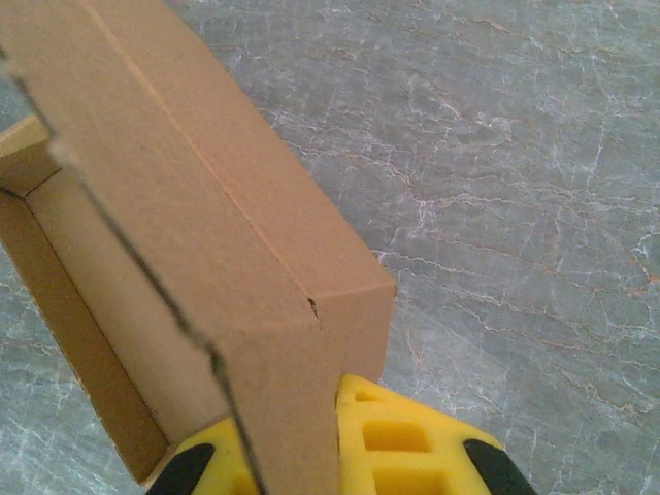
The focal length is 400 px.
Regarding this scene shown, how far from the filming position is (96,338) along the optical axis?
0.216 metres

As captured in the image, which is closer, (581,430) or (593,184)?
(581,430)

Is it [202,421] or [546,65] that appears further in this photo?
[546,65]

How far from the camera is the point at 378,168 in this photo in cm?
26.9

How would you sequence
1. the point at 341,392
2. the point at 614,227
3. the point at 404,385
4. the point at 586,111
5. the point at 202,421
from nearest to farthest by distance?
1. the point at 341,392
2. the point at 202,421
3. the point at 404,385
4. the point at 614,227
5. the point at 586,111

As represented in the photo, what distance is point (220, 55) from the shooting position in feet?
0.954

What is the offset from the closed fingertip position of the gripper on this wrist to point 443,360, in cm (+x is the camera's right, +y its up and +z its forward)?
(6.4, -3.3, 14.1)

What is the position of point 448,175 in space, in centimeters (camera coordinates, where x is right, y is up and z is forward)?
(7.6, 4.6, 26.8)

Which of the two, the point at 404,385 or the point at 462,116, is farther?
the point at 462,116

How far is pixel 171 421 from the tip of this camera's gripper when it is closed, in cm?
15.5

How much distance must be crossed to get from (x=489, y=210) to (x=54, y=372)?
27.9 cm

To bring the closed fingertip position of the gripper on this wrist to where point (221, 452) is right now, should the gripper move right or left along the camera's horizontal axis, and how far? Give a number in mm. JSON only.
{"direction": "left", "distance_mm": 18}

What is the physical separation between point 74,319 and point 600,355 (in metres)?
0.300

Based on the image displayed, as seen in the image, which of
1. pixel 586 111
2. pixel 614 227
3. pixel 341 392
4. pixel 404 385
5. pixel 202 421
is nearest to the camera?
pixel 341 392

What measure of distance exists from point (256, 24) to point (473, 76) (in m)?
0.166

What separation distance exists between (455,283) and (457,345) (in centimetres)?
3.8

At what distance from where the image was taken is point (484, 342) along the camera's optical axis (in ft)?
0.781

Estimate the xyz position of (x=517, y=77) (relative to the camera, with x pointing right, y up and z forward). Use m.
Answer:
(0.134, 0.122, 0.293)

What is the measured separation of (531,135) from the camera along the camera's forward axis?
27.9 cm

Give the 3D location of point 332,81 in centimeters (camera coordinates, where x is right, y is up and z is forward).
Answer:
(-0.1, 11.6, 28.7)

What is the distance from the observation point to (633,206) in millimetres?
266

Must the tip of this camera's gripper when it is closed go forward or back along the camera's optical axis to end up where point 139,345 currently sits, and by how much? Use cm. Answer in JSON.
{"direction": "forward", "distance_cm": 12.5}

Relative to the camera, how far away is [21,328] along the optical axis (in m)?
0.233

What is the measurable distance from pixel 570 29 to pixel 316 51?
7.76 inches

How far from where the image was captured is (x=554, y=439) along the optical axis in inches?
8.81

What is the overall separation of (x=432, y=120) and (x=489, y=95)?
0.048m

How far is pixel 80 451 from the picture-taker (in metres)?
0.216
